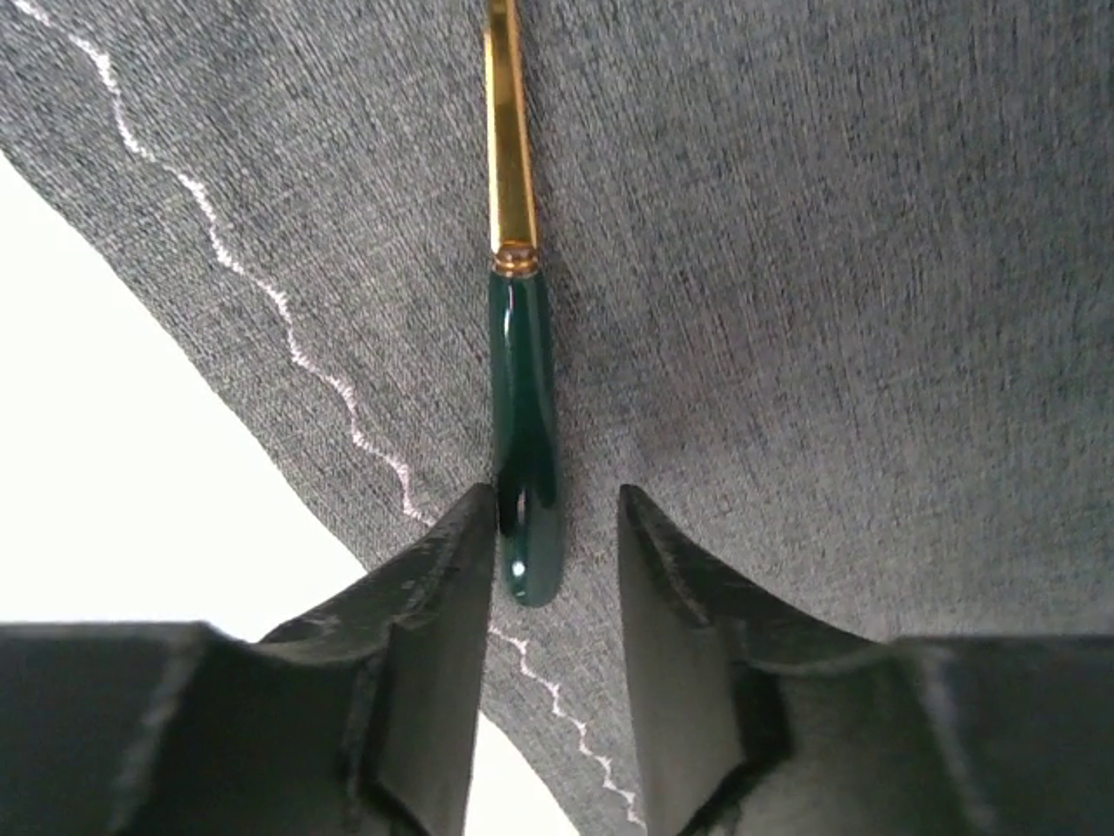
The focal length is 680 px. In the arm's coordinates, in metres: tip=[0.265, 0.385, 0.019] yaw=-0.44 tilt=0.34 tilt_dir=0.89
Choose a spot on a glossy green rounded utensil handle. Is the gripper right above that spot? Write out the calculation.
Glossy green rounded utensil handle: pixel (528, 474)
Where the gripper would land: (554, 495)
Offset right in the image ≈ -0.006 m
Offset up in the image ≈ 0.007 m
Image right, in the arm's axes = (cos(yaw), sin(yaw)) = (cos(-0.44), sin(-0.44)) = (0.905, -0.426)
Image up, in the arm's axes = (-sin(yaw), cos(yaw)) = (0.426, 0.905)
Move = offset right × image right + offset up × image up = -0.006 × (0.905, -0.426) + 0.007 × (0.426, 0.905) = (-0.002, 0.009) m
Goal = tip + move = (0.265, 0.385) + (-0.002, 0.009) = (0.263, 0.394) m
Length of the move = √((-0.002)² + 0.009²) = 0.009 m
Lined up (within 0.02 m)? 0.009 < 0.02, so yes
